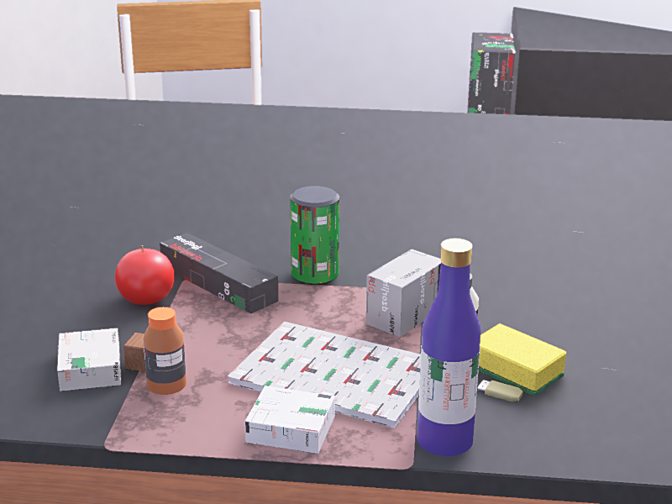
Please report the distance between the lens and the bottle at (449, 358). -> By my estimate, the bottle at (449, 358) is 111 centimetres from the camera.
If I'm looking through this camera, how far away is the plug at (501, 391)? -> Looking through the camera, the plug at (501, 391) is about 126 centimetres away.
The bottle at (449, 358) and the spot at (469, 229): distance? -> The bottle at (449, 358) and the spot at (469, 229) sit about 59 centimetres from each other.
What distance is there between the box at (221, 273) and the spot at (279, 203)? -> The direct distance between the box at (221, 273) and the spot at (279, 203) works out to 33 centimetres.
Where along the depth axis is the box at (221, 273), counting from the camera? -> Relative to the camera, the box at (221, 273) sits at a depth of 145 centimetres.
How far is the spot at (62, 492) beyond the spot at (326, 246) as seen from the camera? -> Depth-wise, the spot at (62, 492) exceeds the spot at (326, 246) by 106 centimetres.
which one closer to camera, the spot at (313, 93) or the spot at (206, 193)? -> Of the spot at (313, 93) and the spot at (206, 193), nearest the camera position is the spot at (206, 193).
